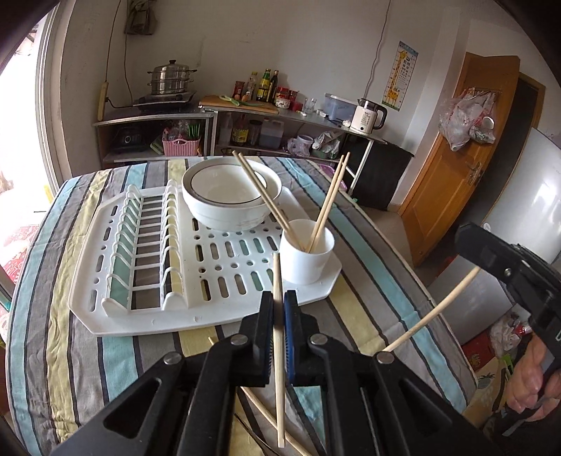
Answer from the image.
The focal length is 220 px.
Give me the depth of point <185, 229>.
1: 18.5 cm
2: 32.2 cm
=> 2
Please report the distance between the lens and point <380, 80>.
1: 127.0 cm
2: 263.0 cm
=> 1
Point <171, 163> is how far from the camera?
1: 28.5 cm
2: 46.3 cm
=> 2
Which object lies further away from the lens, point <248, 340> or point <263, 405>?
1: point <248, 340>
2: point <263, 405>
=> 2
